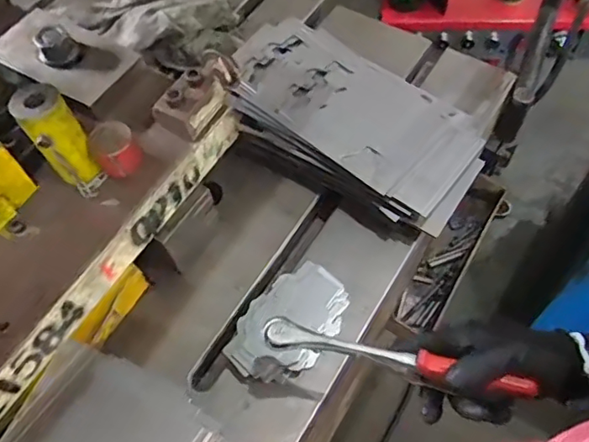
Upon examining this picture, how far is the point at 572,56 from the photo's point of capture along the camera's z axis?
4.012ft

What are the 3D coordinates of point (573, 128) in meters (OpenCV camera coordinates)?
(0.860, -0.284, 1.643)

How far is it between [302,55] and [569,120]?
1.242 metres

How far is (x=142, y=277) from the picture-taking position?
0.578m

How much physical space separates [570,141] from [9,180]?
1.655m

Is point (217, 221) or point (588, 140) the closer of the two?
point (217, 221)

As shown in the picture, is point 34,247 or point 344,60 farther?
point 344,60

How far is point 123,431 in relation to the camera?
489 mm

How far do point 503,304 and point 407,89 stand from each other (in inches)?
32.05

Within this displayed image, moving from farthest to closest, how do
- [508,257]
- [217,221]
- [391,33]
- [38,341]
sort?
[508,257], [391,33], [217,221], [38,341]

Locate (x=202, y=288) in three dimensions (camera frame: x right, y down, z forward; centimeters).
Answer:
(-10.4, 7.6, 62.5)

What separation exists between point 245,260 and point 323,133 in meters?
0.170

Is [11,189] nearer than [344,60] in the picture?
Yes

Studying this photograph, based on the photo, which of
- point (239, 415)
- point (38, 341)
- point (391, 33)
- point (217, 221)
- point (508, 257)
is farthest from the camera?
point (508, 257)

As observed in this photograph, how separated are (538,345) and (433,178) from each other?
9.32 inches

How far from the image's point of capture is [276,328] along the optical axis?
461mm

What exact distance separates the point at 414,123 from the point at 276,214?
194mm

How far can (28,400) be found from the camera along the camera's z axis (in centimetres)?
50.2

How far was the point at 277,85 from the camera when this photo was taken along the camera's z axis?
2.182ft

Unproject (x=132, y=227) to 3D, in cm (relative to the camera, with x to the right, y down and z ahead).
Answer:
(-14.8, 0.6, 51.0)

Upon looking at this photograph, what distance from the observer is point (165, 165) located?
1.787 feet

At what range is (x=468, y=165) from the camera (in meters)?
0.609

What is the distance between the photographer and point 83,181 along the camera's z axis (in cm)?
52.2
